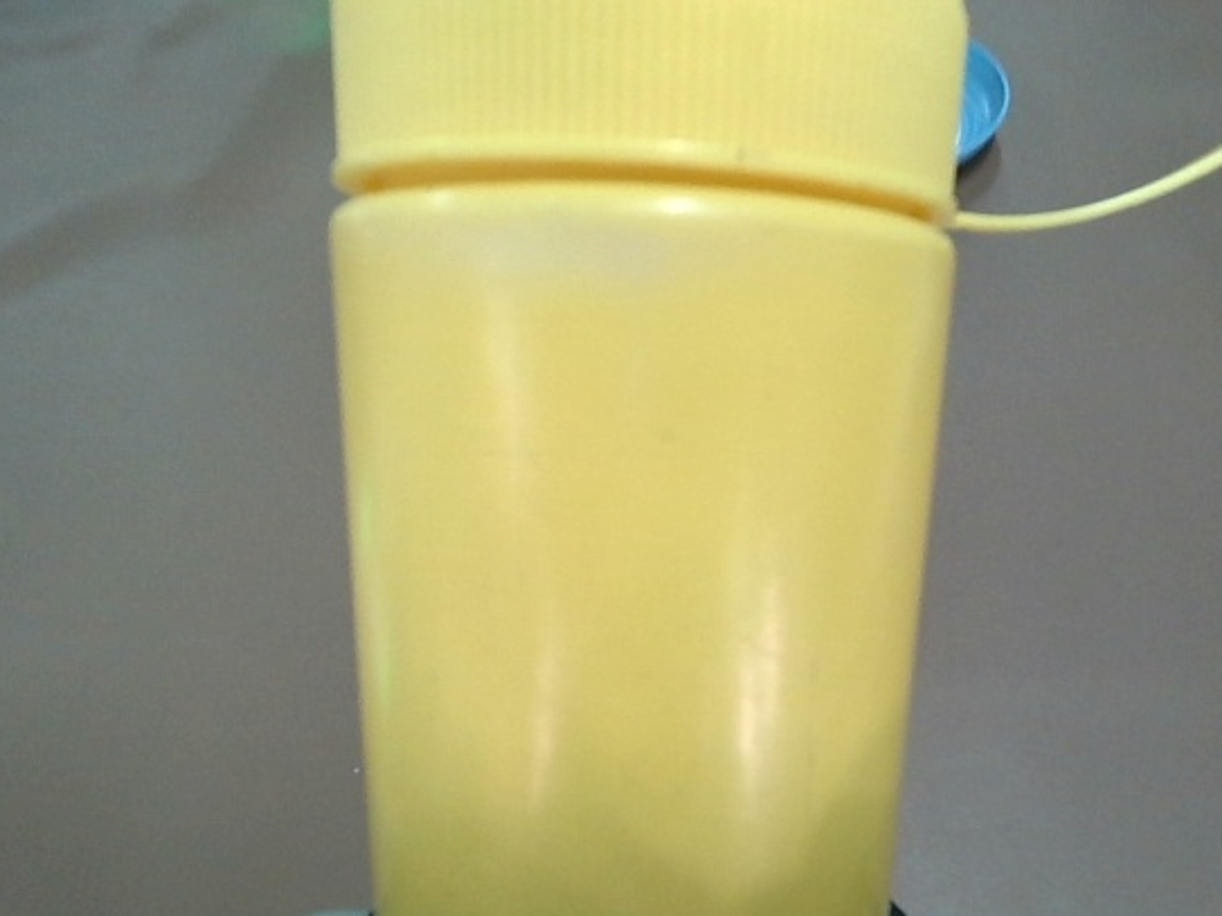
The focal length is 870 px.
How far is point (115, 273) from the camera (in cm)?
55.7
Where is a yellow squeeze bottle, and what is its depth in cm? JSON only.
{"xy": [647, 259], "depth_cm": 7.0}
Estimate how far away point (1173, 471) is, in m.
0.43
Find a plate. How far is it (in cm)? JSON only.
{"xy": [986, 84], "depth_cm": 59.1}
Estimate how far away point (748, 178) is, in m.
0.07
